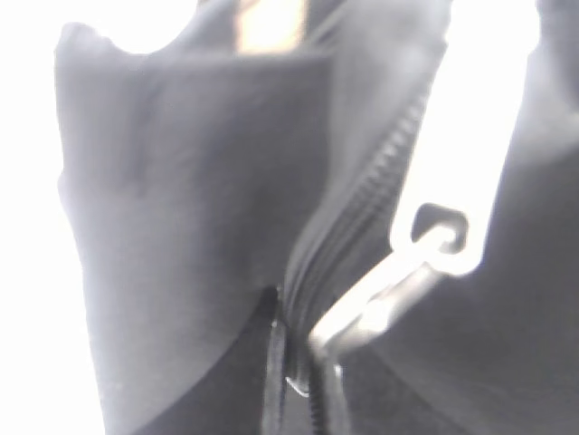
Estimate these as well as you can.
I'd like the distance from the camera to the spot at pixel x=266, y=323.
I'd say 3.8 in.

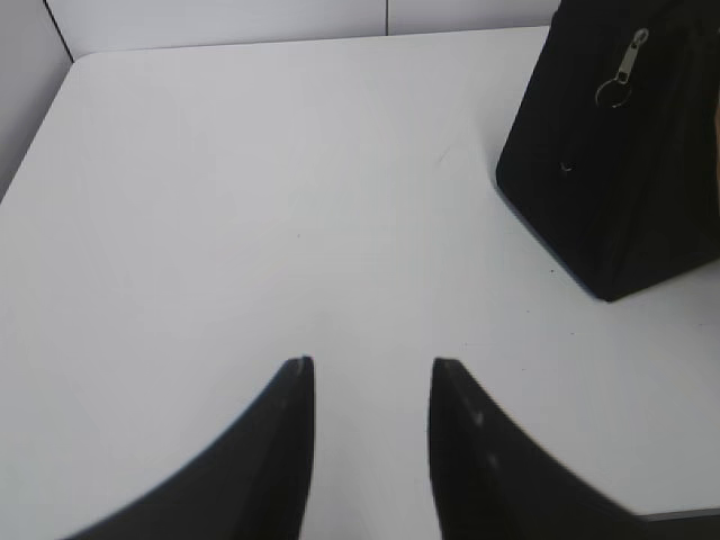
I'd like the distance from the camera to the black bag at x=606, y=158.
I'd say 14.7 in.

